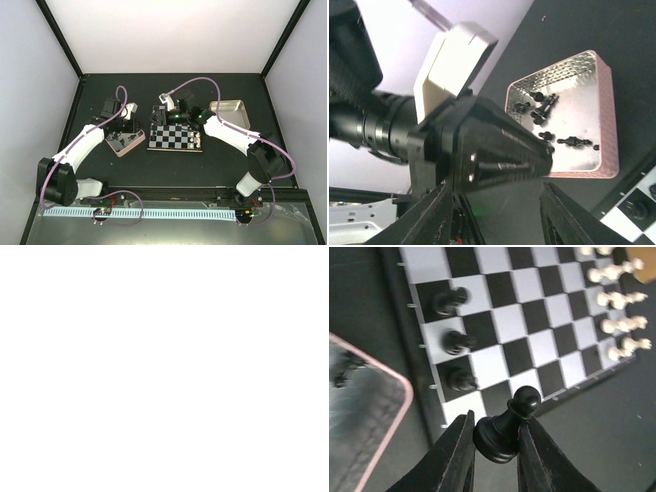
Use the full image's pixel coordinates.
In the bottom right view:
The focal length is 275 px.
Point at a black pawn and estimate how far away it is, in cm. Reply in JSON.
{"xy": [507, 426], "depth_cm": 8.6}
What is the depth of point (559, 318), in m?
0.28
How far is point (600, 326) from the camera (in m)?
0.32
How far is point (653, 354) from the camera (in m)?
0.40
